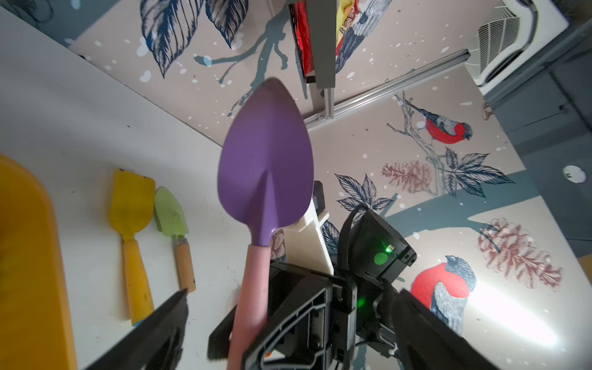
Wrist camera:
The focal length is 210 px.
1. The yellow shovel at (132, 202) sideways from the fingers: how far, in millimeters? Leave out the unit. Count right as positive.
-241
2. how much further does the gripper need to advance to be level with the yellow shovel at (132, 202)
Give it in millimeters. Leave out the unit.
204
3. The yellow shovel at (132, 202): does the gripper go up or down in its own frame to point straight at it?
down
